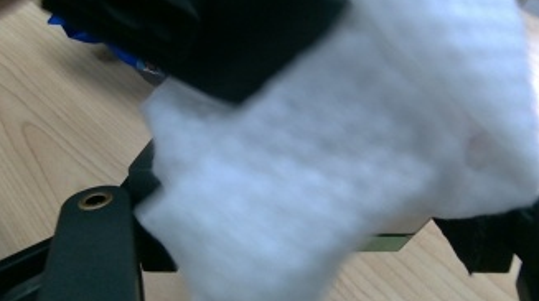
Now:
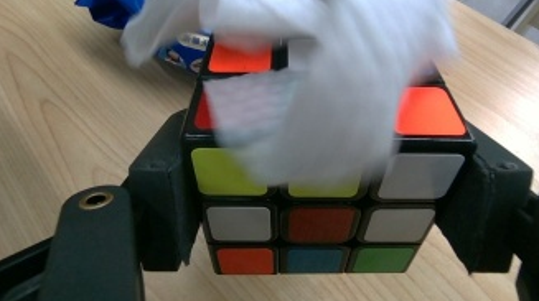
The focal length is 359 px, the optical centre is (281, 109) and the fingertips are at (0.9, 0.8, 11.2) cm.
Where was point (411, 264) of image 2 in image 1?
[404, 247]
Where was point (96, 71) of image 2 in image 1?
[77, 88]
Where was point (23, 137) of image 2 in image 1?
[5, 162]
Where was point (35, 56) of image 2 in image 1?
[14, 79]
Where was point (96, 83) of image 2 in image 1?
[77, 100]
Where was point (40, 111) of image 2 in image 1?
[21, 134]
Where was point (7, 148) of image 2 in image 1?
out of view
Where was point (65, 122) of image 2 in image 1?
[47, 143]
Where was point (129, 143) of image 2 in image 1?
[113, 159]
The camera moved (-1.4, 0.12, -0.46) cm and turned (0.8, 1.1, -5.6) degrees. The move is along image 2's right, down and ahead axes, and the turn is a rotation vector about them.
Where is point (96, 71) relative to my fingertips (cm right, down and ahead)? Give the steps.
Match in image 1: (77, 88)
Lens distortion: small
With the camera's turn undone = (77, 88) rotated by (-0.8, -1.1, 5.6) degrees = (71, 72)
Parallax in x = 71 - 96 = -25 px
Pixels from centre = 71 - 281 = -210 px
Depth = (focal length * move right - pixels from centre * move ahead) / parallax = (359 * (-1.4) - (-210) * (-0.46)) / (-25) = (-502.6 - 96.6) / (-25) = -599.2 / (-25) = 24.0 cm
Right of the camera = (x - centre x) * depth / focal length = (96 - 281) * 24.0 / 359 = -12.4 cm
Down from the camera = (y - centre y) * depth / focal length = (71 - 109) * 24.0 / 359 = -2.5 cm
Offset = (right, down, depth) - fingertips = (-12.4, -2.5, 24.0) - (0.9, 0.8, 11.2) = (-13.3, -3.3, 12.8) cm
Would the fingertips close on that exact spot? no
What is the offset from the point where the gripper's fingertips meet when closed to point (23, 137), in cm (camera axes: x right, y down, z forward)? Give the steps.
Match in image 1: (5, 162)
Lens distortion: small
With the camera's turn undone = (5, 162) rotated by (-0.8, -1.1, 5.6) degrees = (-11, 140)
Parallax in x = -11 - 23 = -34 px
Pixels from centre = -11 - 281 = -292 px
Depth = (focal length * move right - pixels from centre * move ahead) / parallax = (359 * (-1.4) - (-292) * (-0.46)) / (-34) = (-502.6 - 134.32) / (-34) = -636.92 / (-34) = 18.7 cm
Right of the camera: about -13.6 cm
Down from the camera: about 1.5 cm
Offset = (right, down, depth) - fingertips = (-13.6, 1.5, 18.7) - (0.9, 0.8, 11.2) = (-14.5, 0.7, 7.5) cm
Would the fingertips close on that exact spot? no
